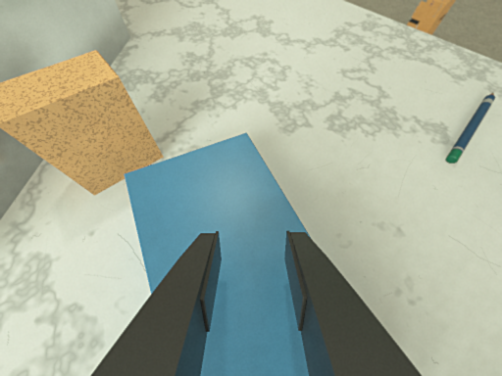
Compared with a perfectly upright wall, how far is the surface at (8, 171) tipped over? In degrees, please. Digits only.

0

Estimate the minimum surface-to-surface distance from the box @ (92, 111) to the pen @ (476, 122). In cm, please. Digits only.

28.1

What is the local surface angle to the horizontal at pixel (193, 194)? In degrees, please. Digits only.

0

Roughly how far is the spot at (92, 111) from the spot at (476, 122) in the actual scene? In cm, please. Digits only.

35.8

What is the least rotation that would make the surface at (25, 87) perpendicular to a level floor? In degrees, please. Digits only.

90

